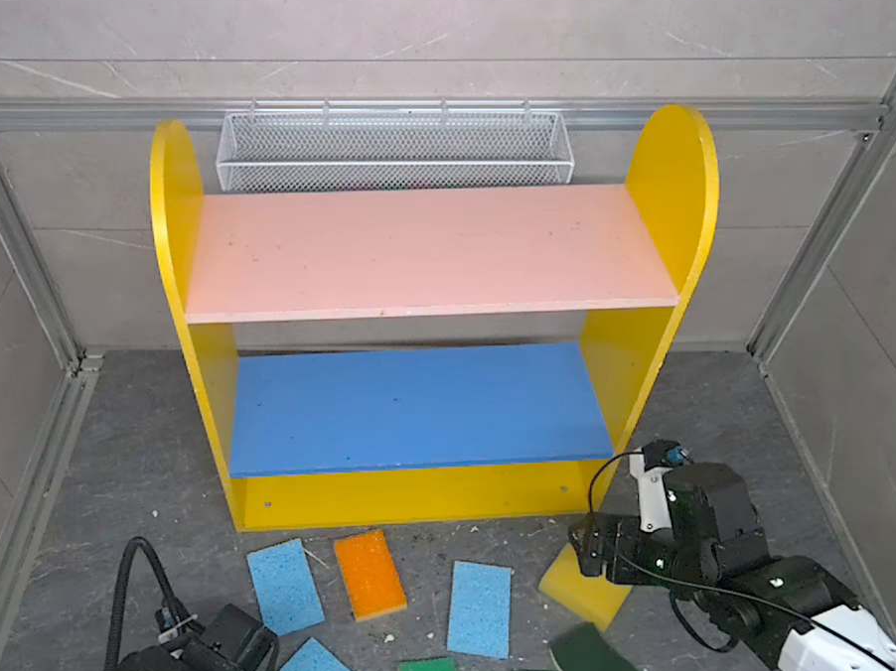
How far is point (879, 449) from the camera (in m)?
1.000
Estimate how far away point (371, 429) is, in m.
0.937
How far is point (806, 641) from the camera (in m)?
0.525
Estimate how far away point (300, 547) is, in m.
0.979
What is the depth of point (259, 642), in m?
0.685
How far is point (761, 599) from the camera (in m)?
0.552
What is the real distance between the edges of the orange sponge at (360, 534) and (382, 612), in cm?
10.9
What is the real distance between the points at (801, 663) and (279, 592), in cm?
60.1
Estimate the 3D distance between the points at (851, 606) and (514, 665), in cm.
43.3
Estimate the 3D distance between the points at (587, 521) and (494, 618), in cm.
24.1
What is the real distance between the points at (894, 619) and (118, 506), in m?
1.081
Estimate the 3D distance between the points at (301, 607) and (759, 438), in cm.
74.6
